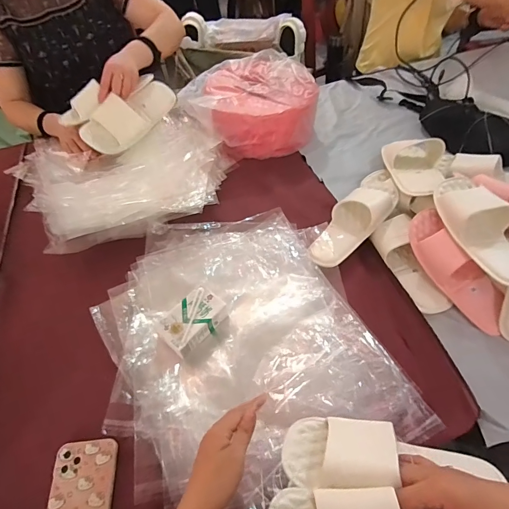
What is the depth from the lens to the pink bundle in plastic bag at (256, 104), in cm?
90.0
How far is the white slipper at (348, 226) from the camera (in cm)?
70.0
